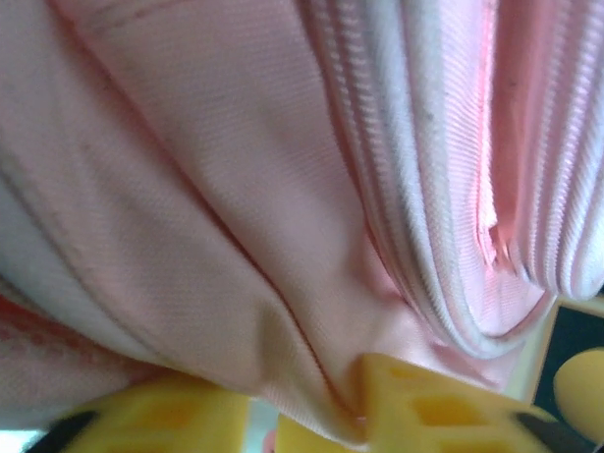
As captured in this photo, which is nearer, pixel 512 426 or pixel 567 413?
pixel 512 426

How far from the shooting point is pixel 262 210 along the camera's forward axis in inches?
3.11

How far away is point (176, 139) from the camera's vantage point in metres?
0.071

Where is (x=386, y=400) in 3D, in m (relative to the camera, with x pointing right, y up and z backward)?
(0.015, -0.031, -0.068)

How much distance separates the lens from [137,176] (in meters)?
0.070

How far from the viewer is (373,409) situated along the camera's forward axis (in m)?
0.071

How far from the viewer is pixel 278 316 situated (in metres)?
0.086

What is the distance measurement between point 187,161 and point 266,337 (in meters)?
0.041

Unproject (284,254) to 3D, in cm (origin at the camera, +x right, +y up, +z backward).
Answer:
(-0.4, -0.6, -8.3)

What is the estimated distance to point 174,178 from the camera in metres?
0.073

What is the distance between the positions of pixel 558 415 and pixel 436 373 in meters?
0.826

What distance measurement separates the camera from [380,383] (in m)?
0.074

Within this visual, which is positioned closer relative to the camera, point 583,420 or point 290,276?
point 290,276

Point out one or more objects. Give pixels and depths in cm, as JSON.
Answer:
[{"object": "student bag", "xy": [201, 187], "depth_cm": 7.4}]

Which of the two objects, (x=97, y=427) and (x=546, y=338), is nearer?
(x=97, y=427)

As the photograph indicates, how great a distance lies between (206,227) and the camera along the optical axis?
0.078 metres

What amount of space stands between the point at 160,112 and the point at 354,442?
81 mm

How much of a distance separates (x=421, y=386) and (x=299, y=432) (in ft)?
0.179
